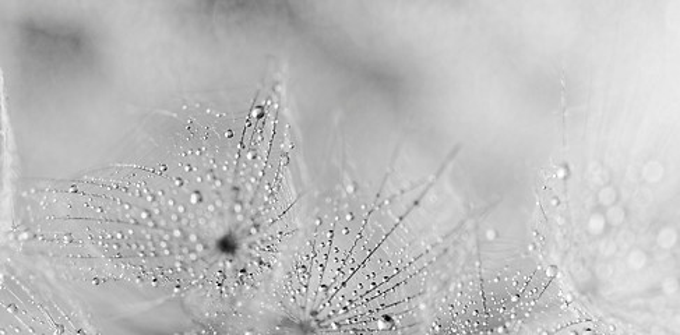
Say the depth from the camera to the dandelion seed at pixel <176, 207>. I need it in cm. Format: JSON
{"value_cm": 4.9}
